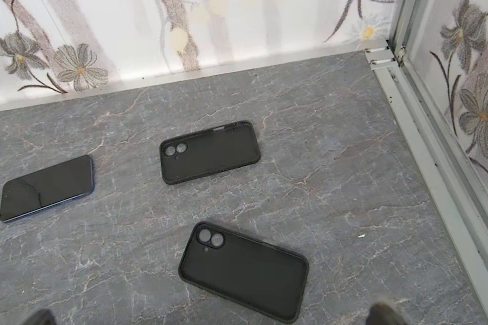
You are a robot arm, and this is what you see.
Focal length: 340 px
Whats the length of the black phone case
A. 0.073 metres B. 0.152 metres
B.
